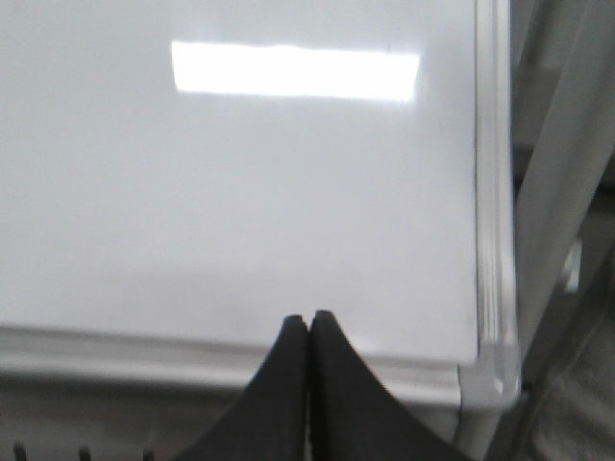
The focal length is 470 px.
Input: Quick one: depth of the spot at pixel (368, 283)?
[A] 0.233 meters
[B] 0.502 meters
[C] 0.342 meters
[D] 0.738 meters
Output: A
Input: What's the range from the camera to the spot at pixel (202, 325)?
[A] 0.323 meters
[B] 0.221 meters
[C] 0.151 meters
Output: B
Input: Taking 0.092 meters as the threshold, is the spot at pixel (74, 322) beyond it from the camera?
[A] Yes
[B] No
Output: A
Input: From the spot at pixel (74, 322), how far is the spot at pixel (70, 367)?
[A] 0.020 meters
[B] 0.038 meters
Output: A
Input: How far would I have to move to get from the spot at pixel (90, 109) to the spot at pixel (86, 237) in a straight line?
[A] 0.066 meters
[B] 0.141 meters
Output: A
Input: how far away is the spot at pixel (75, 340) from the spot at pixel (368, 283)
[A] 0.032 meters
[B] 0.285 meters
[C] 0.067 meters
[D] 0.138 meters
Output: D
Input: how far away is the spot at pixel (86, 237) from the camera in this shot
[A] 0.397 meters
[B] 0.127 meters
[C] 0.224 meters
[D] 0.072 meters
Output: C
